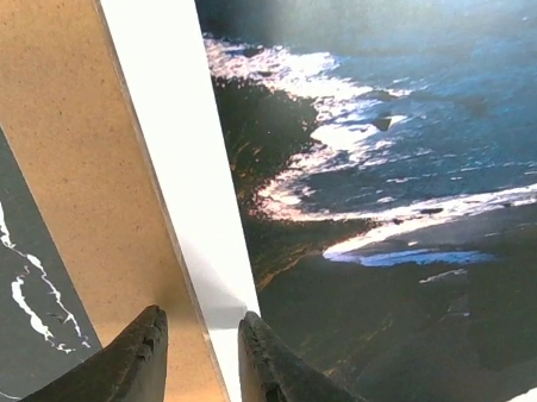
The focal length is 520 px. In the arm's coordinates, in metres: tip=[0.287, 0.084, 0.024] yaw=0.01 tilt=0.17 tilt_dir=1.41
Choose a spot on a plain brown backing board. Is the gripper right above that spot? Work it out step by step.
Plain brown backing board: at (23, 6)
Where the gripper would land: (200, 311)
Error right in the picture ~ -0.033 m
Error up in the picture ~ 0.083 m
Picture right, in the arm's axes = (cos(yaw), sin(yaw)) = (cos(0.01), sin(0.01)) = (1.000, 0.010)
Picture up, in the arm's axes = (-sin(yaw), cos(yaw)) = (-0.010, 1.000)
Move = error right * picture right + error up * picture up = -0.033 * (1.000, 0.010) + 0.083 * (-0.010, 1.000) = (-0.034, 0.083) m
Target = tip + move = (0.287, 0.084) + (-0.034, 0.083) = (0.253, 0.167) m
Length of the move = sqrt((-0.034)**2 + 0.083**2) = 0.090 m
Lined up (within 0.02 m)? 0.090 >= 0.02, so no
